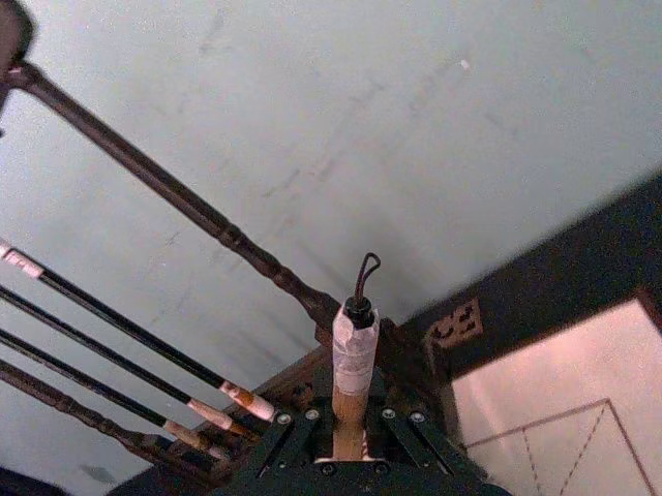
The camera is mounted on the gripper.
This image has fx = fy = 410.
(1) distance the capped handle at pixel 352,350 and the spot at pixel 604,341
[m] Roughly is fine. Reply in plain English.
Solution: From the capped handle at pixel 352,350 to the spot at pixel 604,341 it is 0.19 metres.
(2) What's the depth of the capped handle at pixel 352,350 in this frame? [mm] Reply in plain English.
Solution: The distance between the lens and the capped handle at pixel 352,350 is 133 millimetres.
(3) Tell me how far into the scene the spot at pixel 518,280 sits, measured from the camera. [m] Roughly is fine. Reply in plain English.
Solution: The camera is separated from the spot at pixel 518,280 by 0.33 metres.
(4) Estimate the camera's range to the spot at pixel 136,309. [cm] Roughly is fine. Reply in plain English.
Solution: From where the picture was taken, the spot at pixel 136,309 is about 46 centimetres away.
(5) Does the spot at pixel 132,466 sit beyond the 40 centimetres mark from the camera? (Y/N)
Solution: Y
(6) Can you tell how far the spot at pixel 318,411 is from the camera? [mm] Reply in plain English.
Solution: The distance between the lens and the spot at pixel 318,411 is 148 millimetres.
